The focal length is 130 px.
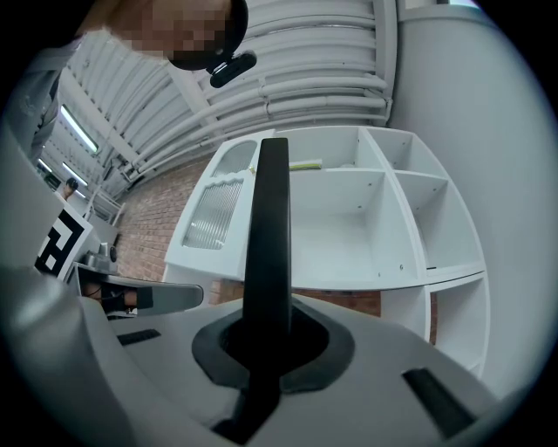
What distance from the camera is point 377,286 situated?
22.0cm

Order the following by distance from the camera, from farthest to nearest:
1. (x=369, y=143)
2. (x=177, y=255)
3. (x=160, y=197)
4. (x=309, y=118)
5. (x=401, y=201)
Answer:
(x=160, y=197), (x=309, y=118), (x=369, y=143), (x=177, y=255), (x=401, y=201)

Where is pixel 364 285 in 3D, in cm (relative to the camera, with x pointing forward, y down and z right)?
(22.9, 12.4, 17.3)

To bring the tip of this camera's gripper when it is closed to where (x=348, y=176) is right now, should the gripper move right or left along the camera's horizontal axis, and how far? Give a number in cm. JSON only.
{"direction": "right", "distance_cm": 22.8}

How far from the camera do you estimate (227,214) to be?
1.215 feet

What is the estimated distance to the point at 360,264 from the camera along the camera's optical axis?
452 mm

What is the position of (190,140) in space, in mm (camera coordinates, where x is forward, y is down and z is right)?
(1180, -970, -1010)

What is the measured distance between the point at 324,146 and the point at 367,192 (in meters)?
0.341

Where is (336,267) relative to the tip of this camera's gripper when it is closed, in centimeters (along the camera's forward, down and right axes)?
(36.4, 10.9, 22.8)

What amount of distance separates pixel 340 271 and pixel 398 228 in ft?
0.844

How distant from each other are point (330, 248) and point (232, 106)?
1.389 metres

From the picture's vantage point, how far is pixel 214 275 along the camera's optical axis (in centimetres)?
29.5

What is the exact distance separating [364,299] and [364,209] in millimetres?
376

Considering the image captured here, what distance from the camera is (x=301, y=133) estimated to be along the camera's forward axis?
1.831 ft

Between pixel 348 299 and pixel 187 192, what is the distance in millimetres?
1461

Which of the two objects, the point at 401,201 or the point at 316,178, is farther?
the point at 316,178

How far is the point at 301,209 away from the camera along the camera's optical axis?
1.850 ft

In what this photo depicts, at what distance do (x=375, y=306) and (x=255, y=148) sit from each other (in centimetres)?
82.2

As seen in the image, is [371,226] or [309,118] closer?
[371,226]

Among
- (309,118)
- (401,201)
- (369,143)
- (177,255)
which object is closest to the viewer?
(401,201)

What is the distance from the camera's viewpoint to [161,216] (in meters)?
1.047

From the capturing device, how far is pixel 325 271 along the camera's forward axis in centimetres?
47.4

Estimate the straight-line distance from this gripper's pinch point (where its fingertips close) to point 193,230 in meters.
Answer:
0.387

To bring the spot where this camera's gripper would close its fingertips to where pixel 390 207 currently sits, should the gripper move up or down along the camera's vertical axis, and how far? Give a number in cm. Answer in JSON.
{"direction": "up", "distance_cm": 10.7}

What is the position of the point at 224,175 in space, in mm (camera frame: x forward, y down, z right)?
(457, -185, -205)

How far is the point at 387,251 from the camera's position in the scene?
335mm
